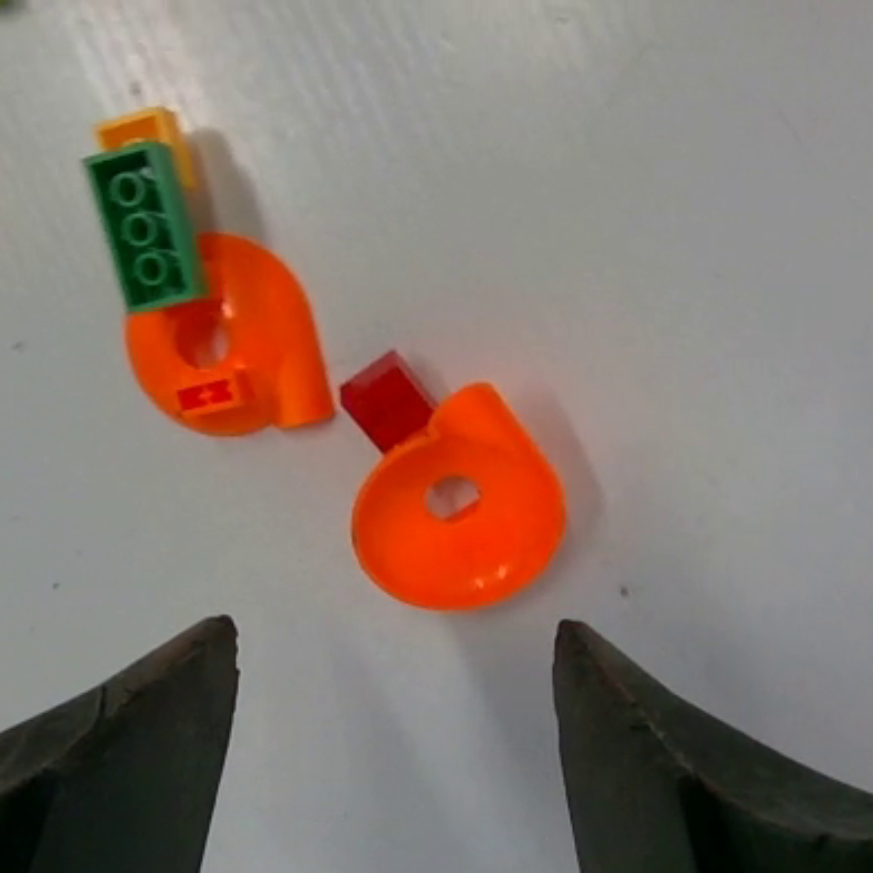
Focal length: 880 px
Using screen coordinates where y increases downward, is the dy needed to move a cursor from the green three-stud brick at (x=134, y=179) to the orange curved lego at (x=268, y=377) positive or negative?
positive
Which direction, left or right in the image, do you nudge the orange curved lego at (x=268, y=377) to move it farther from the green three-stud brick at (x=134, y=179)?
right
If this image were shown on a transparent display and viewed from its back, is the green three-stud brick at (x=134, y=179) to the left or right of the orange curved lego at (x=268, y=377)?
right
